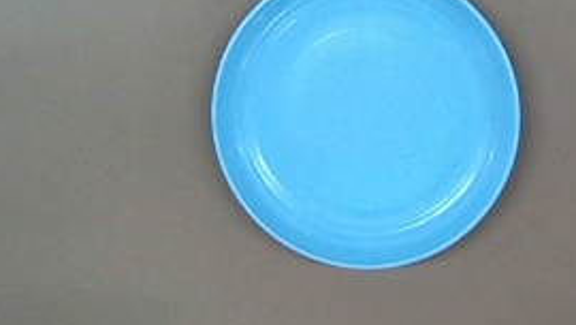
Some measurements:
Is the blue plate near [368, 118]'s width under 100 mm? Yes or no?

No

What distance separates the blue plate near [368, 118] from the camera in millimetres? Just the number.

550

